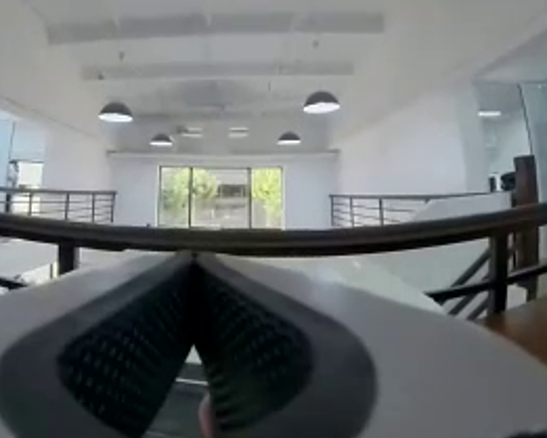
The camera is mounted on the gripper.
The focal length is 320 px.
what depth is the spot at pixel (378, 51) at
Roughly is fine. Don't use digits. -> Four hundred fifty centimetres
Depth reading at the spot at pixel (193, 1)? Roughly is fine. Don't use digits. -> Three hundred thirty-four centimetres
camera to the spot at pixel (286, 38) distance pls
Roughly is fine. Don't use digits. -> Four hundred twenty-six centimetres
